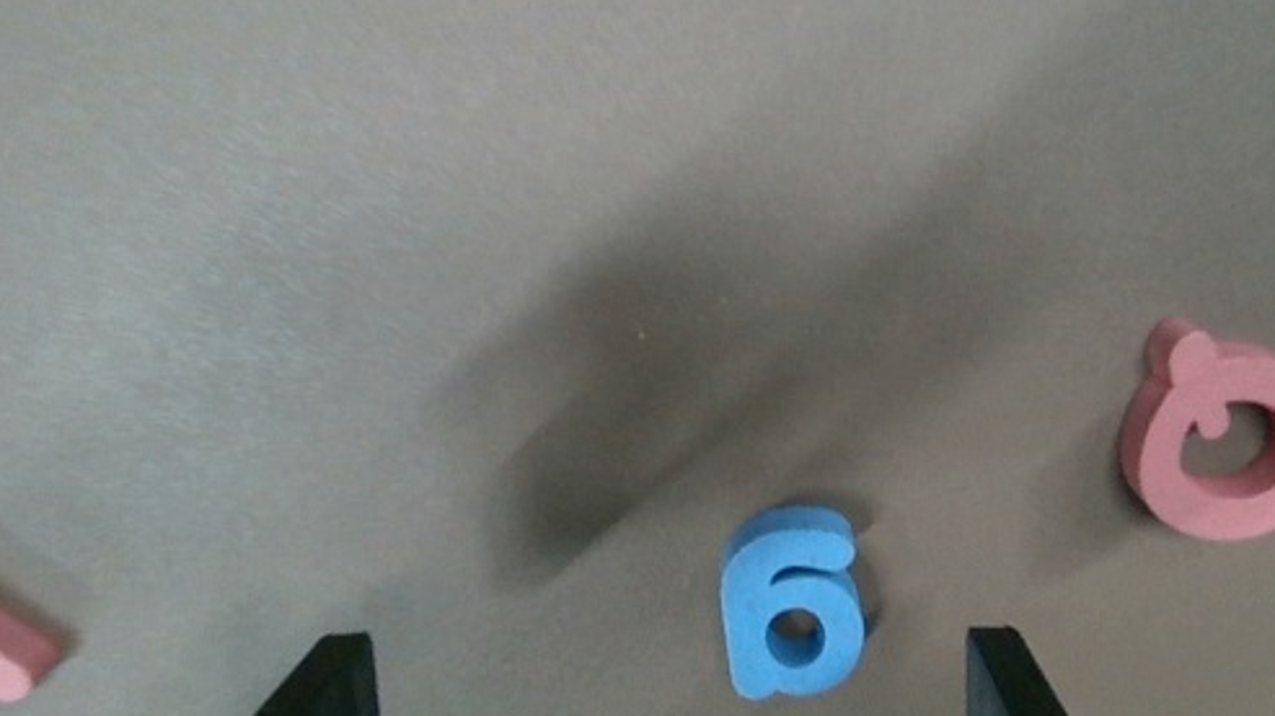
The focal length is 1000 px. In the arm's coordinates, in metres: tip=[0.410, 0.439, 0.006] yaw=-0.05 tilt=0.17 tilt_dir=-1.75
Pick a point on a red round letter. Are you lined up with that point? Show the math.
Red round letter: pixel (1227, 445)
Where the gripper would land: (679, 596)
Error right in the picture ≈ 0.093 m
Error up in the picture ≈ 0.029 m
Picture right, in the arm's axes = (cos(yaw), sin(yaw)) = (cos(-0.05), sin(-0.05)) = (0.999, -0.050)
Picture up, in the arm's axes = (-sin(yaw), cos(yaw)) = (0.050, 0.999)
Move = error right · picture right + error up · picture up = 0.093 · (0.999, -0.050) + 0.029 · (0.050, 0.999) = (0.094, 0.024) m
Goal = tip + move = (0.410, 0.439) + (0.094, 0.024) = (0.504, 0.463) m
Length of the move = √(0.094² + 0.024²) = 0.097 m
Lined up (within 0.02 m)? 0.097 ≥ 0.02, so no
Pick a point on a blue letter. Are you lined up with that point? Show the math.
Blue letter: pixel (795, 608)
Where the gripper would land: (679, 596)
Error right in the picture ≈ 0.020 m
Error up in the picture ≈ -0.002 m
Picture right, in the arm's axes = (cos(yaw), sin(yaw)) = (cos(-0.05), sin(-0.05)) = (0.999, -0.050)
Picture up, in the arm's axes = (-sin(yaw), cos(yaw)) = (0.050, 0.999)
Move = error right · picture right + error up · picture up = 0.020 · (0.999, -0.050) + (-0.002) · (0.050, 0.999) = (0.020, -0.003) m
Goal = tip + move = (0.410, 0.439) + (0.020, -0.003) = (0.430, 0.436) m
Length of the move = √(0.020² + (-0.003)²) = 0.02022 m
Lined up (within 0.02 m)? 0.02022 ≥ 0.02, so no
